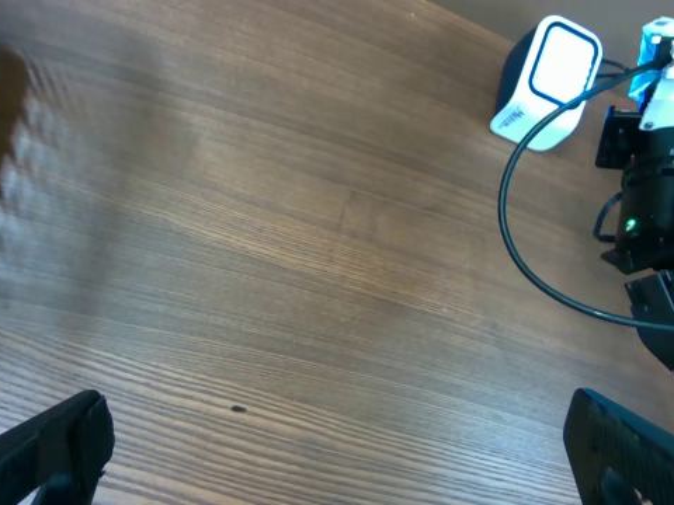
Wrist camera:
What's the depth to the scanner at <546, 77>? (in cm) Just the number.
50.2

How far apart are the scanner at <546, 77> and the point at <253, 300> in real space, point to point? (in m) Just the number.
0.400

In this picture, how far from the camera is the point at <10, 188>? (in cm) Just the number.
39.4

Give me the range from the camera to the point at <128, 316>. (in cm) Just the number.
40.0

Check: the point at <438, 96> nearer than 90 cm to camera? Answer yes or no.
Yes.

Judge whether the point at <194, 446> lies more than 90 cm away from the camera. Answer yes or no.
No.

